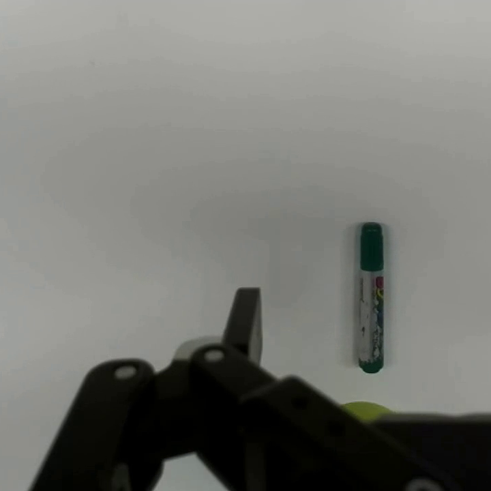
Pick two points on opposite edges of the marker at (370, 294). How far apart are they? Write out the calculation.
Real size ~ 11.9 cm
Endpoints: (370, 222), (370, 372)
Size in the image = 372 - 222 = 150 px
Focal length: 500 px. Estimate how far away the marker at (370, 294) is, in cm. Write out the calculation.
Distance from the camera = focal length * real size / size in the image = 500 * 11.9 / 150 = 39.7 cm
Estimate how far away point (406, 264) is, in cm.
38.1
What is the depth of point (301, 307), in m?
0.390
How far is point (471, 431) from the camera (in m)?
0.093
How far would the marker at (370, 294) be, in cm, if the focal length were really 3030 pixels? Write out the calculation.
Distance from the camera = focal length * real size / size in the image = 3030 * 11.9 / 150 = 240.4 cm
